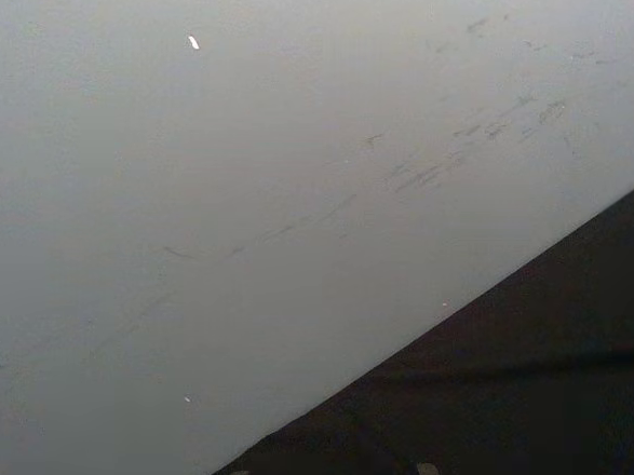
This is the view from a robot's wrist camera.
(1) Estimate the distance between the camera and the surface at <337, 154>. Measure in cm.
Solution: around 42 centimetres
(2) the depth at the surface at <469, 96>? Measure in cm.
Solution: around 46 centimetres
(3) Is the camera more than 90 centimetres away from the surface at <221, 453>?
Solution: no
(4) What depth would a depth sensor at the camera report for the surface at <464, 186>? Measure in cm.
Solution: around 48 centimetres
